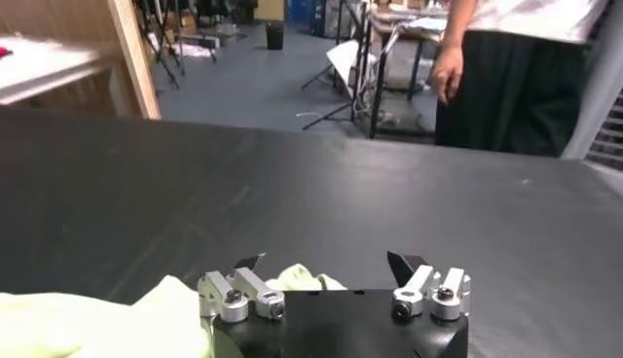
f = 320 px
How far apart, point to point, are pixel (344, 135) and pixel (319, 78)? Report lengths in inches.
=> Close to 62.3 in.
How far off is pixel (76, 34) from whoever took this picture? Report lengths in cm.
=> Close to 128.6 cm.
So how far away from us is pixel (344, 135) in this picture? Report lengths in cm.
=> It's roughly 238.4 cm from the lens.
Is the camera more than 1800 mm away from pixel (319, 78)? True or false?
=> true
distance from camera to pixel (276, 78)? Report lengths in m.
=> Roughly 3.624 m.
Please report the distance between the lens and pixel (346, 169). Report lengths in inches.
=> The depth is 17.8 in.
